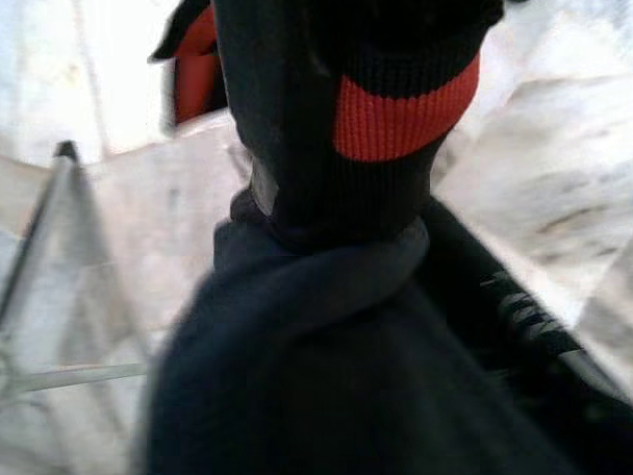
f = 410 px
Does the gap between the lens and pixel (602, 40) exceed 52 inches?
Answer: no
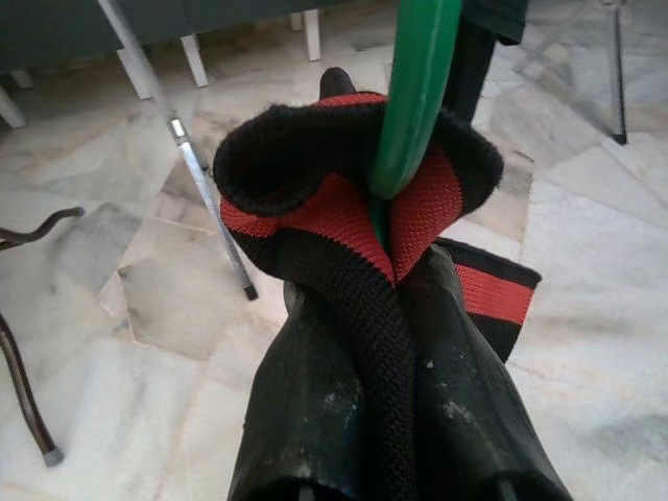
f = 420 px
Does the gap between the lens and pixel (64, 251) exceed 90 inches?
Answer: no
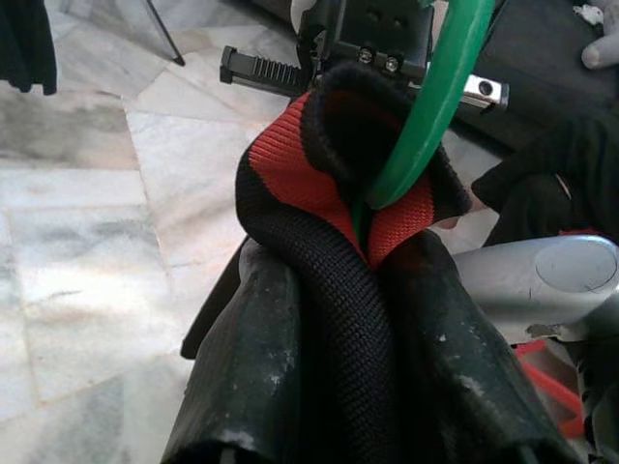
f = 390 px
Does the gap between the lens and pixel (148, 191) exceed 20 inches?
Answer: yes
